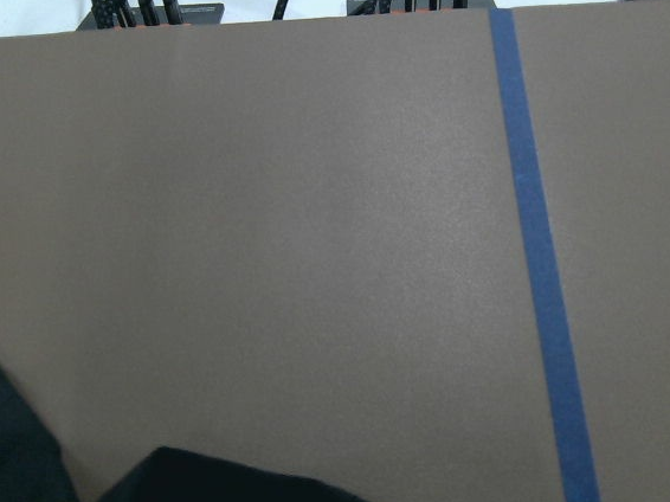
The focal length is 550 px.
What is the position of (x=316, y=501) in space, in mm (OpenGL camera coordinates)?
(-5, -72, -158)

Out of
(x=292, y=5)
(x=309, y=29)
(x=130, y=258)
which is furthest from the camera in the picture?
(x=292, y=5)

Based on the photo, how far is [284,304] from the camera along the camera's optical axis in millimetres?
191

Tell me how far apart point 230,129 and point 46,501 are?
0.477 ft

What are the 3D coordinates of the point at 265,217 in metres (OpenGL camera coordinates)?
(-0.026, 0.013, -0.205)

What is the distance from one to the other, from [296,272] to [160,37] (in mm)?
131

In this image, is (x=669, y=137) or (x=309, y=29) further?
(x=309, y=29)

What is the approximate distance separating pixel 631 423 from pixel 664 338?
1.24 inches

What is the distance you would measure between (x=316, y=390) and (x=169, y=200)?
92mm

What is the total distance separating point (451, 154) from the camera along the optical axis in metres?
0.21

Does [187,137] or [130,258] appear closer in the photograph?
[130,258]

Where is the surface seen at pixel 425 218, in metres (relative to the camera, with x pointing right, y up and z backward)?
(0.033, 0.012, -0.203)

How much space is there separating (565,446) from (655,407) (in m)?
0.03

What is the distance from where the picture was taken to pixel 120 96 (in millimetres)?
230

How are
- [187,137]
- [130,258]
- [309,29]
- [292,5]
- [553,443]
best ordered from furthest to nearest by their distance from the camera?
[292,5]
[309,29]
[187,137]
[130,258]
[553,443]

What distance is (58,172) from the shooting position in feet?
0.71

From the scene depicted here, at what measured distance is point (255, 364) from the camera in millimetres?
182

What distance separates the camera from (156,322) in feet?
0.62

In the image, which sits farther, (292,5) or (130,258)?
(292,5)

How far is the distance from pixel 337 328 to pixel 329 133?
0.08 metres

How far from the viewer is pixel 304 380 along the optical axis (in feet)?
0.59

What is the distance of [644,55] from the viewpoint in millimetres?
231

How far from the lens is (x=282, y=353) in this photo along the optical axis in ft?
0.60
